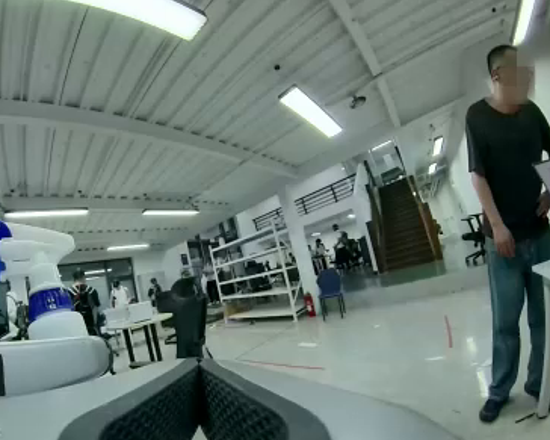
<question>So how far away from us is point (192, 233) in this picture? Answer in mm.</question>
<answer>Close to 3497 mm.</answer>
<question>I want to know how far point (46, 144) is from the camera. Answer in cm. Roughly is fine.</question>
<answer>138 cm from the camera.</answer>
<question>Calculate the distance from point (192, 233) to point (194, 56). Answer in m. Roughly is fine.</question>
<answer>approx 2.63 m</answer>
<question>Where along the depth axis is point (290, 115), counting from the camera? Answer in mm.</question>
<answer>Somewhere near 2479 mm.</answer>
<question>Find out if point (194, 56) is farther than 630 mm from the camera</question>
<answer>Yes.</answer>
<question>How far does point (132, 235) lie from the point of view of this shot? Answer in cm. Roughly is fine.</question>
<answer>Its depth is about 306 cm.</answer>
